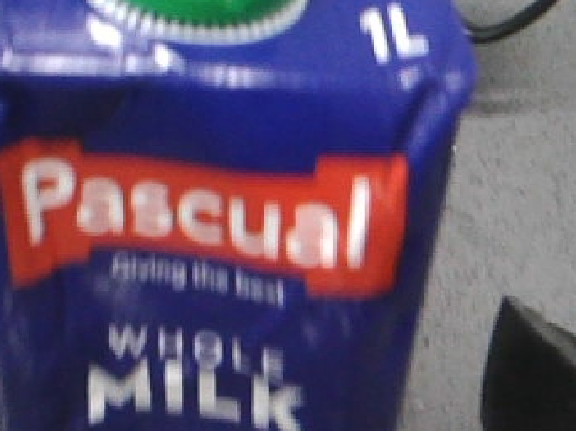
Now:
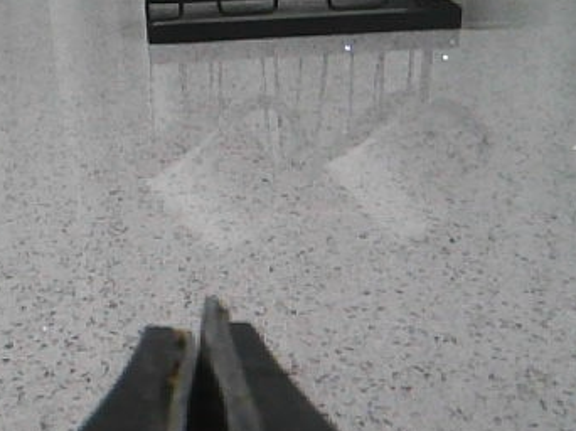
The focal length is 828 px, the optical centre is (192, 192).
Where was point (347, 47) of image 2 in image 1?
hidden
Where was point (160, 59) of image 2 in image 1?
hidden
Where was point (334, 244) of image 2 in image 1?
out of view
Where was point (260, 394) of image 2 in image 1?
on the gripper
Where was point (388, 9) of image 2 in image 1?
hidden
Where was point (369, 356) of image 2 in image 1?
out of view
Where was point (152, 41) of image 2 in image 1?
hidden
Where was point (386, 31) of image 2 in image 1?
hidden
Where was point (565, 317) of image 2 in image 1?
out of view
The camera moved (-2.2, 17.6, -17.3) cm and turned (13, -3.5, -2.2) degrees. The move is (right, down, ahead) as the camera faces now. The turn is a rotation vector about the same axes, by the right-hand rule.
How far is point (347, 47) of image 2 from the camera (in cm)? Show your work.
Same point in image 1: hidden, so can't triangulate
Depth ~ 56.3 cm
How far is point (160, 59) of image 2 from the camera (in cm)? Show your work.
Same point in image 1: hidden, so can't triangulate
Depth ~ 55.2 cm
